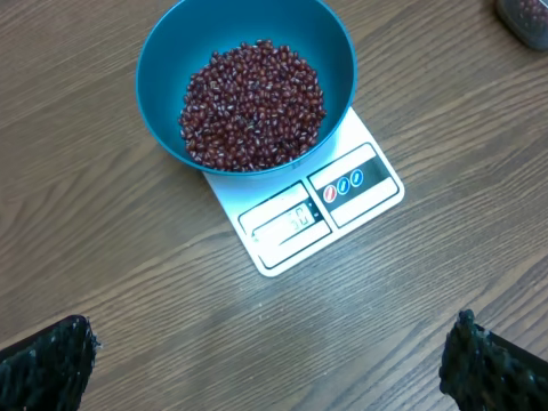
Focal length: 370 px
the bowl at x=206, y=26 ahead of fingertips along the approach axis: 28.9 cm
the scale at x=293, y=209 left or right of hand: right
required lateral move for the bowl: left
